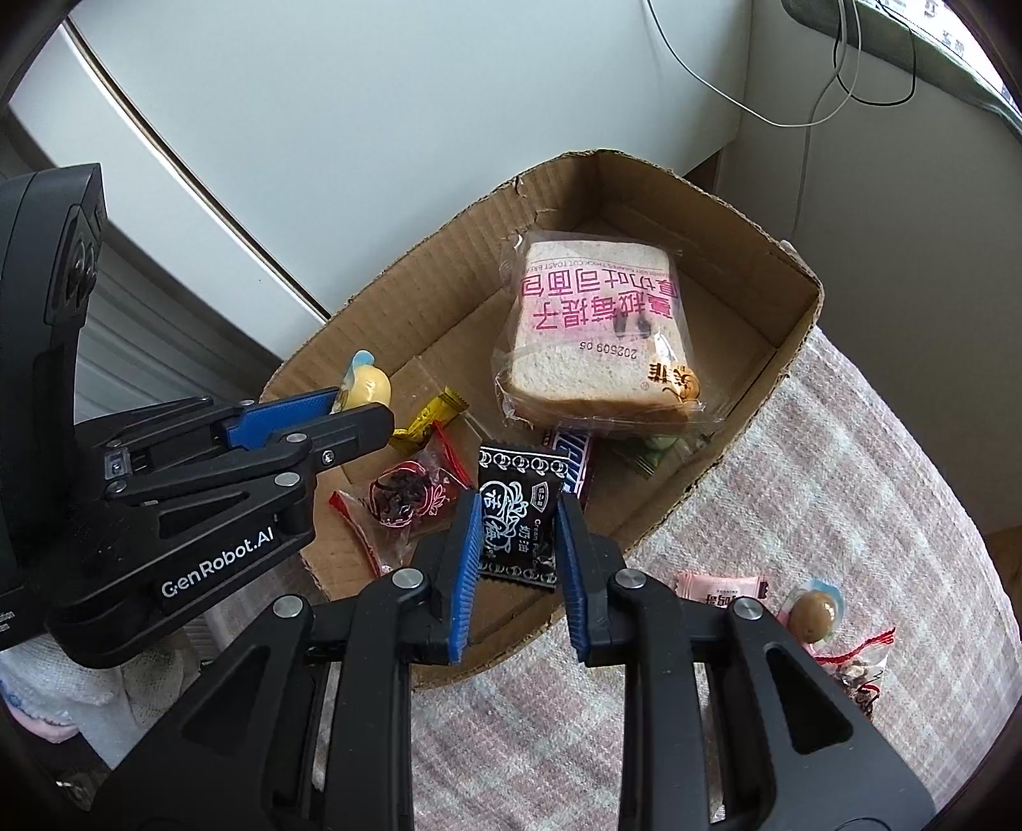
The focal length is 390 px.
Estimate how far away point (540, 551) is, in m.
0.112
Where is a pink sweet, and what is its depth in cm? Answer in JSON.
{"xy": [719, 592], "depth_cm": 15.4}
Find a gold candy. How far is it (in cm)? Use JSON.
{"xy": [432, 416], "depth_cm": 19.2}
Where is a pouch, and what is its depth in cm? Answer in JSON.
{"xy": [365, 384], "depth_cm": 15.0}
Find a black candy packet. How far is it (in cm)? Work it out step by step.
Location: (518, 512)
Opposite edges: (508, 580), (526, 449)
Size in pixels = sqrt((526 - 508)**2 + (580 - 449)**2) = 132 px
Actual size ~ 4.2 cm
Distance from the camera = focal length * actual size / size in pixels = 390 * 4.2 / 132 = 12.4 cm
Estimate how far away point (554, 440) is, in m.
0.180
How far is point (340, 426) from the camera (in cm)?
12.7
